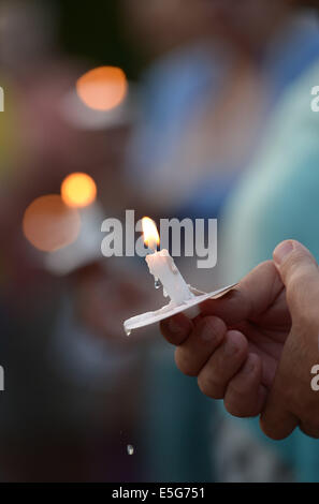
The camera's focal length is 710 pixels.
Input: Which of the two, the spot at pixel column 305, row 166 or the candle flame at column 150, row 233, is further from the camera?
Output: The spot at pixel column 305, row 166
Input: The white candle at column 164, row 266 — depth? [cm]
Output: 38.2 centimetres
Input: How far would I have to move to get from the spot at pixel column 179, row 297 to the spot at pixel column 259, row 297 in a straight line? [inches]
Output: 4.7 inches
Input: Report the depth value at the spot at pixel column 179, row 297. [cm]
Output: 38.0 centimetres
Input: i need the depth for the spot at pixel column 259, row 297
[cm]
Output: 48.6 centimetres
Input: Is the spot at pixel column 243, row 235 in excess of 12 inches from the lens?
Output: Yep
